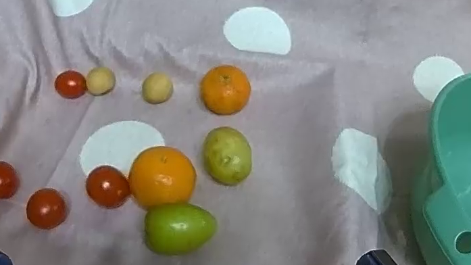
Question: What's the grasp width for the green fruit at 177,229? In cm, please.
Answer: Just about 3.2 cm.

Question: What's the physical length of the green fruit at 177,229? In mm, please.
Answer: Maybe 45 mm.

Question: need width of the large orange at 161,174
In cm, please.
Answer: I'd put it at 4.5 cm.

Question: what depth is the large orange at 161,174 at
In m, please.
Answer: About 0.272 m.

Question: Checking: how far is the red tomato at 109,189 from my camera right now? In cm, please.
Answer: I'd say 28.2 cm.

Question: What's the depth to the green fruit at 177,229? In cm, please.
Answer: Depth: 25.2 cm.

